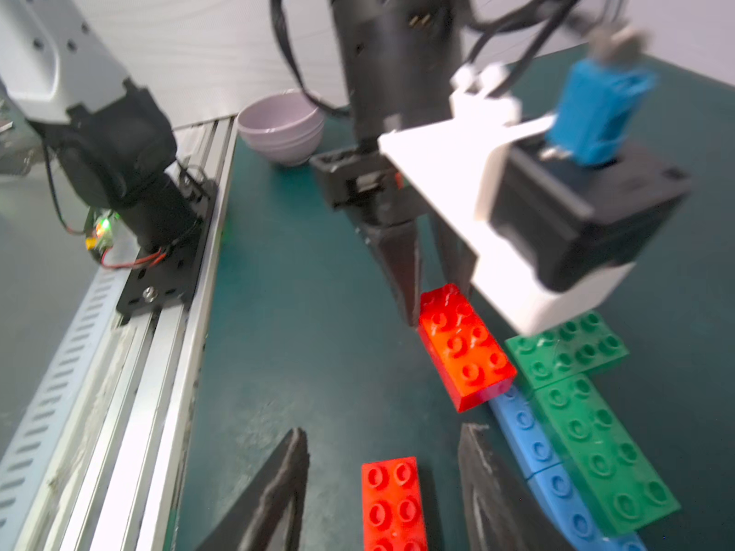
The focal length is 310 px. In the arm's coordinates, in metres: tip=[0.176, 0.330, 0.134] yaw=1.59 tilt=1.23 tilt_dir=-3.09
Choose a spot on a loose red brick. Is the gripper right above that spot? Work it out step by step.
Loose red brick: pixel (392, 501)
Where the gripper would land: (387, 511)
Error right in the image ≈ 0.003 m
Error up in the image ≈ 0.005 m
Image right, in the arm's axes = (cos(yaw), sin(yaw)) = (cos(1.59), sin(1.59)) = (-0.019, 1.000)
Image up, in the arm's axes = (-sin(yaw), cos(yaw)) = (-1.000, -0.019)
Move = error right × image right + error up × image up = 0.003 × (-0.019, 1.000) + 0.005 × (-1.000, -0.019) = (-0.005, 0.003) m
Goal = tip + move = (0.176, 0.330) + (-0.005, 0.003) = (0.171, 0.333) m
Distance to move = √((-0.005)² + 0.003²) = 0.006 m
Lined up (within 0.02 m)? 0.006 < 0.02, so yes
